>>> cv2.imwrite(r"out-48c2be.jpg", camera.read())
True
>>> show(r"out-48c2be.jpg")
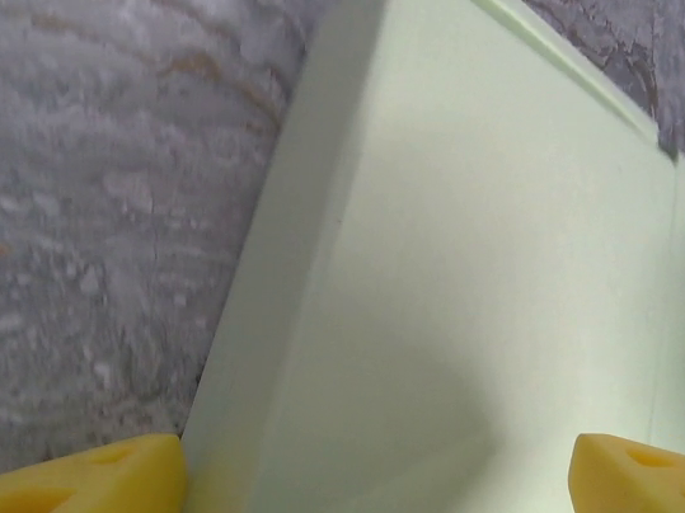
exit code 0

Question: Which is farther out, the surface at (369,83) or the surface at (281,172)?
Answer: surface at (281,172)

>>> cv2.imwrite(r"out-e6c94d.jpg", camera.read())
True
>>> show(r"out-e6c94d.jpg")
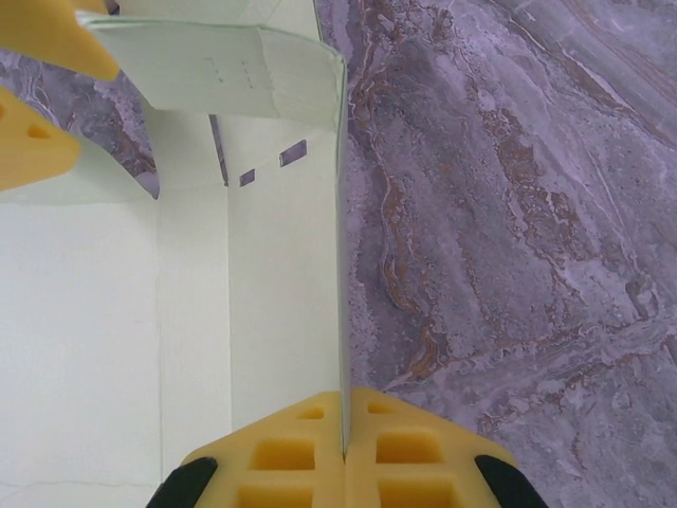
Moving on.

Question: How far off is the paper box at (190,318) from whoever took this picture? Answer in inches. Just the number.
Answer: 7.5

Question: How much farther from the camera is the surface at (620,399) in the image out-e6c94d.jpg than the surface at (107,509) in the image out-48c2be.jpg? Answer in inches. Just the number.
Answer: 7.0

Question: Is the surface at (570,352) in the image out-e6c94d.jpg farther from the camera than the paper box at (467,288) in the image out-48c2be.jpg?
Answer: yes

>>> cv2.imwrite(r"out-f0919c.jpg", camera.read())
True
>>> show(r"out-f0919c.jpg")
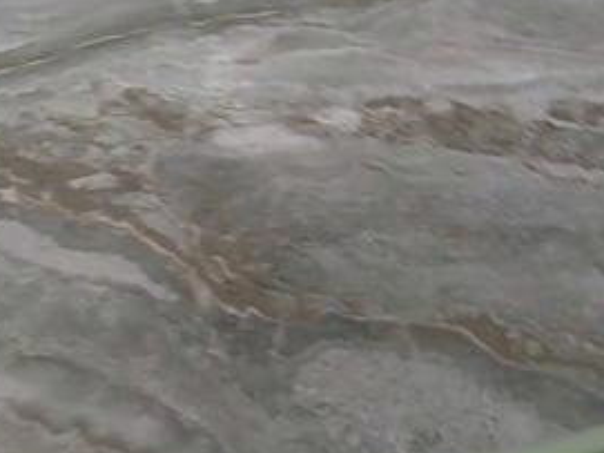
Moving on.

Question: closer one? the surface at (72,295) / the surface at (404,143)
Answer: surface at (72,295)

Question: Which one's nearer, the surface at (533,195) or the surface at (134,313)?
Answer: surface at (134,313)

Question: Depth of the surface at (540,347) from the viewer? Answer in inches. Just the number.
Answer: 10.6

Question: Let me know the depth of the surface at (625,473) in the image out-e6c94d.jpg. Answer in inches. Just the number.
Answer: 9.3

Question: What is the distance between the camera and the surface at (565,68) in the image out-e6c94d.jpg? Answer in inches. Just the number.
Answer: 12.1

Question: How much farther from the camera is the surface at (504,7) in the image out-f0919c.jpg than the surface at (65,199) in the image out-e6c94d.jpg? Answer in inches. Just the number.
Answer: 7.7

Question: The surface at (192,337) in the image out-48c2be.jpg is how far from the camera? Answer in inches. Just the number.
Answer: 4.5

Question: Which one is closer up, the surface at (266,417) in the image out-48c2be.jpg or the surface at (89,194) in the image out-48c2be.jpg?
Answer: surface at (266,417) in the image out-48c2be.jpg

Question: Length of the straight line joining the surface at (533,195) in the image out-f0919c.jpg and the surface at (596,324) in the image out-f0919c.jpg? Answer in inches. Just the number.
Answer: 2.2

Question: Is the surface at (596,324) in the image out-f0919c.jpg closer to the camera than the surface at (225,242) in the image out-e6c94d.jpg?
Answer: no

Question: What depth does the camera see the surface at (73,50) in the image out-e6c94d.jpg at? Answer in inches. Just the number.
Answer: 6.0

